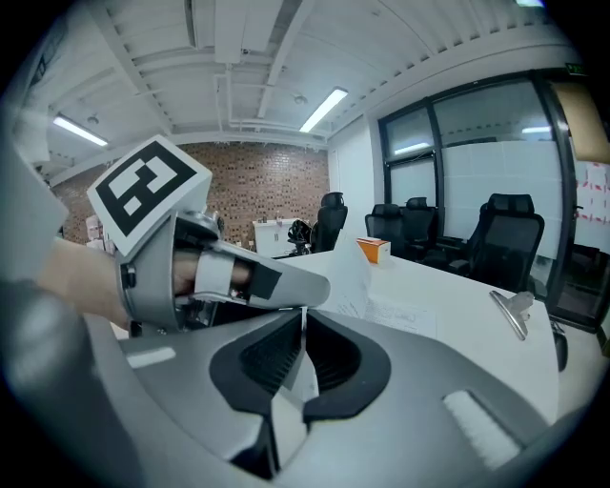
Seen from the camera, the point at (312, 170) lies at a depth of 3.02 m.
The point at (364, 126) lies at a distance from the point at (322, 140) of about 1.15 m.
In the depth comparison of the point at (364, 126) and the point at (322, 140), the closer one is the point at (364, 126).
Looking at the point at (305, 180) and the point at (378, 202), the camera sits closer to the point at (378, 202).
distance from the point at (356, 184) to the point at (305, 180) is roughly 1.12 m
